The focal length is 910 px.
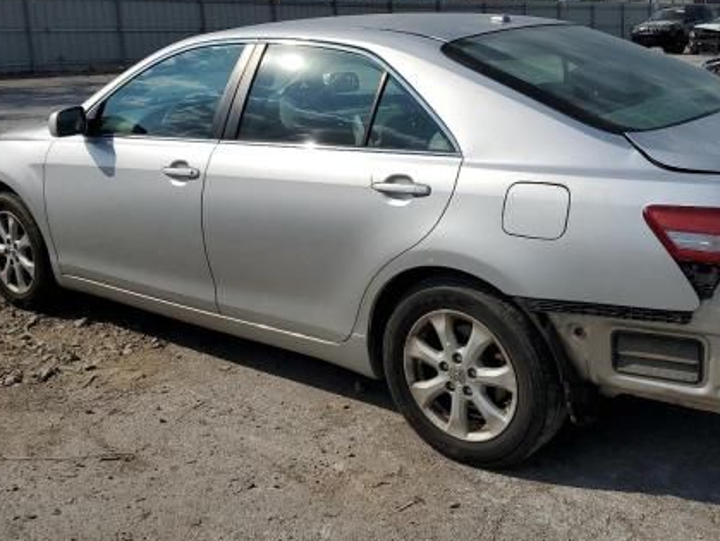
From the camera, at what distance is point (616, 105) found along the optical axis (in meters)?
3.24

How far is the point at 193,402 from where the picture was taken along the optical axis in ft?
13.3

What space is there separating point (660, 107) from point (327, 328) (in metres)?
1.54

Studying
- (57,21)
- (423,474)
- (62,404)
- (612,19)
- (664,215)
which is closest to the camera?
(664,215)

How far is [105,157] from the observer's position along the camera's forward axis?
4.41 meters

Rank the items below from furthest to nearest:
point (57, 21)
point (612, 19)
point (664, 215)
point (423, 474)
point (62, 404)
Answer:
point (612, 19)
point (57, 21)
point (62, 404)
point (423, 474)
point (664, 215)

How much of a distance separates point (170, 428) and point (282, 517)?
0.88 m

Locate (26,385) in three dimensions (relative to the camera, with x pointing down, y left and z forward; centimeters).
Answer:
(53, 154, 432)

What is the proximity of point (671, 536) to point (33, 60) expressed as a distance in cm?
2841

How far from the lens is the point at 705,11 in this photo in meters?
34.5

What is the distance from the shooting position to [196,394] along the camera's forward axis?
13.5 feet

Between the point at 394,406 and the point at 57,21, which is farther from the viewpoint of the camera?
the point at 57,21

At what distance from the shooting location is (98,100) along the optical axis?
460 centimetres

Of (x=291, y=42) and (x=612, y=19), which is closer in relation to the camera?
(x=291, y=42)

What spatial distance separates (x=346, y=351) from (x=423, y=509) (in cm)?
76

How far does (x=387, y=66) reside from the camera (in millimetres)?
3459

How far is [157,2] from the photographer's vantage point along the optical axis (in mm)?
30875

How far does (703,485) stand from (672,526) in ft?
1.00

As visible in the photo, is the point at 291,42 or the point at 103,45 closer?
the point at 291,42

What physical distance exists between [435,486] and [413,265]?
0.78 m

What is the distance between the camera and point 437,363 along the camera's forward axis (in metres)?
3.31

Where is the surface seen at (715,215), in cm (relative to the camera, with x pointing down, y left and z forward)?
(-16, -105, 265)

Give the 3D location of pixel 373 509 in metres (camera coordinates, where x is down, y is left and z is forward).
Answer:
(0.81, -0.05, 3.14)
